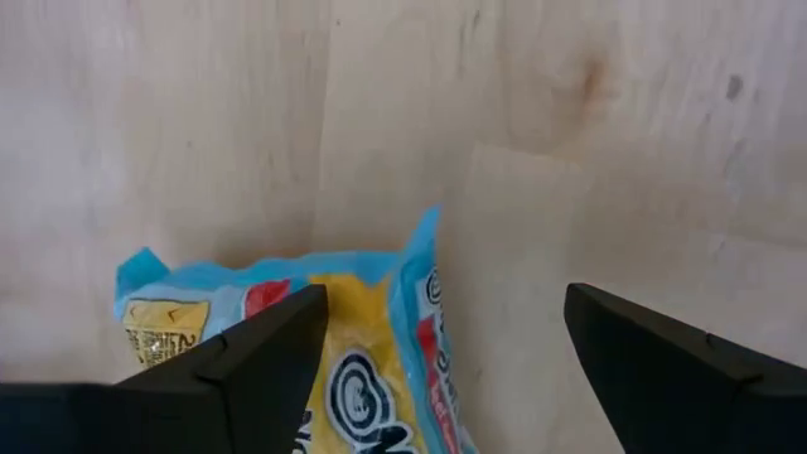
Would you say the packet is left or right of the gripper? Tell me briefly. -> Going by the photo, left.
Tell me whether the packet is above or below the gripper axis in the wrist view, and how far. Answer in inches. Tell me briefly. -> Should be 0.8 in down.
